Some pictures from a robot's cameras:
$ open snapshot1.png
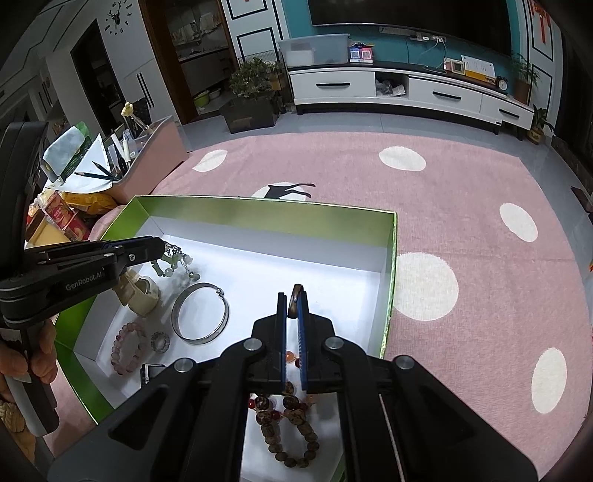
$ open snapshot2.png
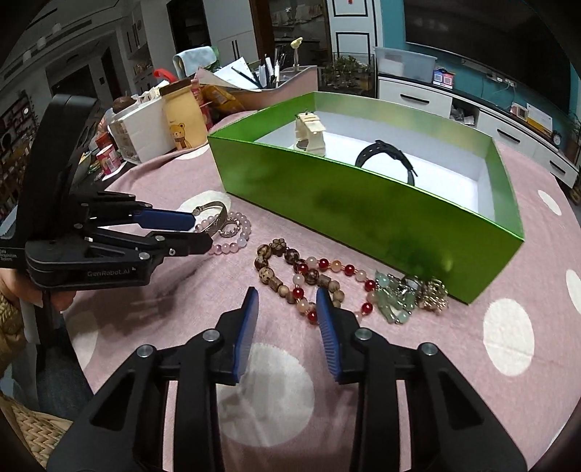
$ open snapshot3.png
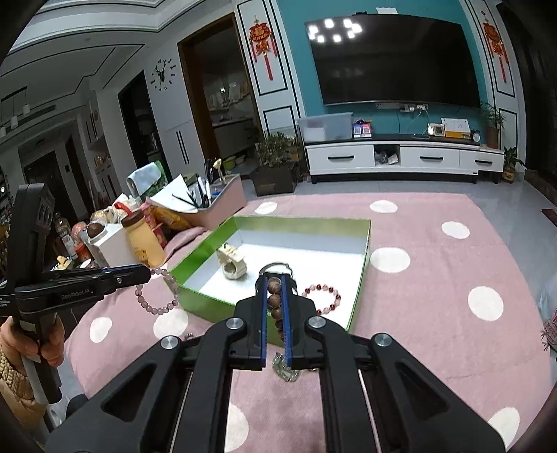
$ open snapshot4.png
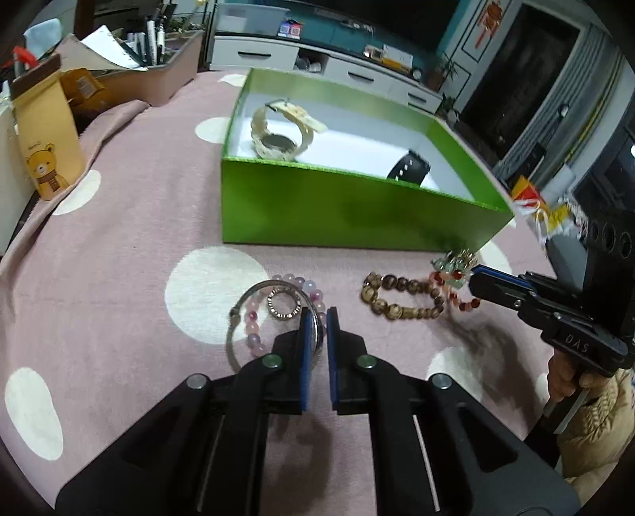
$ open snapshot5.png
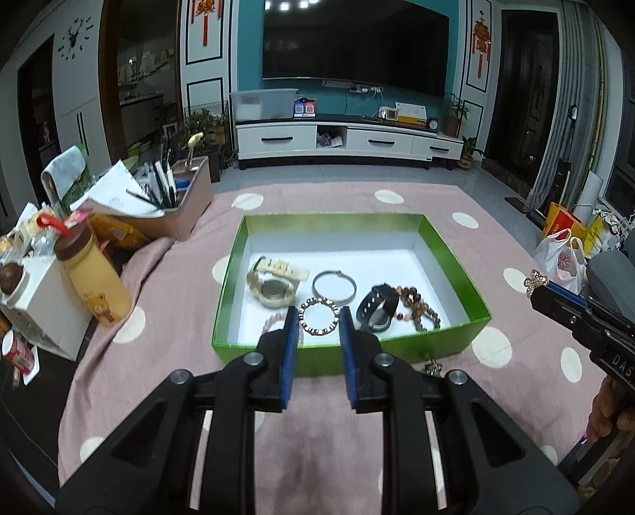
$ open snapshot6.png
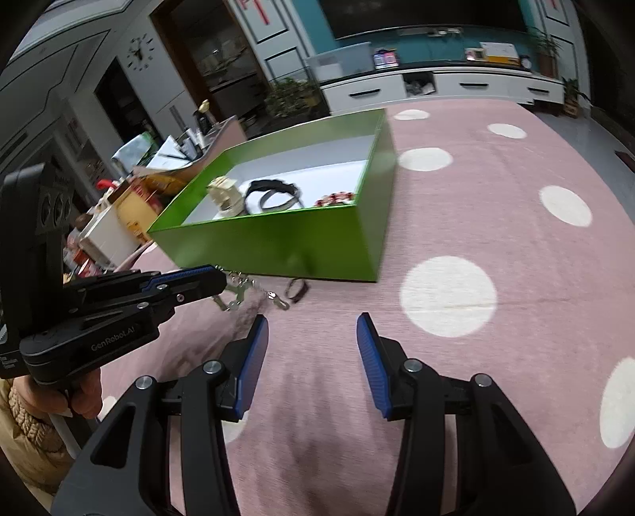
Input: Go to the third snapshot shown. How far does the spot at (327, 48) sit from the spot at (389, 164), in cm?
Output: 124.0
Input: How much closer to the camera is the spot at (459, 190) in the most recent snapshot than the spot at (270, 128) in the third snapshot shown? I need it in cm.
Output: 189.7
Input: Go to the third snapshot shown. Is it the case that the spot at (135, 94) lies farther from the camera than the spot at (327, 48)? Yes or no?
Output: yes
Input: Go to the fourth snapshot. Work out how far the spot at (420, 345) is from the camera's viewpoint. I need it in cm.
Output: 16.5
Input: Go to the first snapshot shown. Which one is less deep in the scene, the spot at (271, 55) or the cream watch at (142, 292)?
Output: cream watch at (142, 292)
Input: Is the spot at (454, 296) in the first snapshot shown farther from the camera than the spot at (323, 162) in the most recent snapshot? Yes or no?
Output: no
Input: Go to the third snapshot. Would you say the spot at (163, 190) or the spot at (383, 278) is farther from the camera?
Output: spot at (163, 190)
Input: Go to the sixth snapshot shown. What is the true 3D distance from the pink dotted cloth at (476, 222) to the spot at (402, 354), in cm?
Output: 16.3
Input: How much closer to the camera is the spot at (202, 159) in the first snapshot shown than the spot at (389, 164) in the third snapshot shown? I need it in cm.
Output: 124.4
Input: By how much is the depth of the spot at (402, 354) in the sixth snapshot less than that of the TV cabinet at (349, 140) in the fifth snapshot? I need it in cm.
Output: 168.4
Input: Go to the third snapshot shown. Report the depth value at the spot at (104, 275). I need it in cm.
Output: 13.9
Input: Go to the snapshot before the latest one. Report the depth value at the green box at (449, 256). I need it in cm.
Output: 28.8
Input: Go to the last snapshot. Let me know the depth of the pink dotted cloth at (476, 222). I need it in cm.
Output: 18.3
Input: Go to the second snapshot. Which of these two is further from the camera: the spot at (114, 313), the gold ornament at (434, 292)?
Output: spot at (114, 313)
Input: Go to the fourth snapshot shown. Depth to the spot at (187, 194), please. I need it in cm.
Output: 18.1
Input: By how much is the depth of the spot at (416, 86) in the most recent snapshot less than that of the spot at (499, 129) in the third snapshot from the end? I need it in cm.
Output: 67.6
